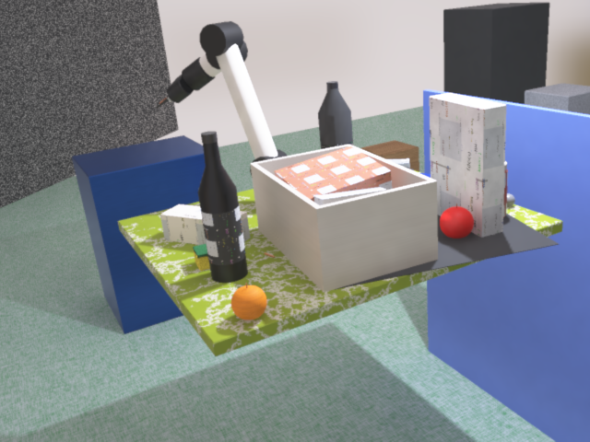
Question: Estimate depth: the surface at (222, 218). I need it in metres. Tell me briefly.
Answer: Depth: 1.20 m.

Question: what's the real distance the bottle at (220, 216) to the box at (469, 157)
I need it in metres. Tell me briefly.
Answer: Looks like 0.55 m.

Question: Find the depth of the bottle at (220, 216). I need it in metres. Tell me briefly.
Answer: The bottle at (220, 216) sits about 1.19 m away.

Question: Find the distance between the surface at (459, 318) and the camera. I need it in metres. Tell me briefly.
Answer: About 2.14 m from the camera.

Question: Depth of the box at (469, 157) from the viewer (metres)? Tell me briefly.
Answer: The box at (469, 157) sits about 1.30 m away.

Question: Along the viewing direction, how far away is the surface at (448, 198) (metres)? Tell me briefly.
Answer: It's roughly 1.42 m from the lens.

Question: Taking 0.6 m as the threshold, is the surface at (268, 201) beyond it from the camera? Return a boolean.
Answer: True

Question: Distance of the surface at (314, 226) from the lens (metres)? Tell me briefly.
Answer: Estimated at 1.13 m.

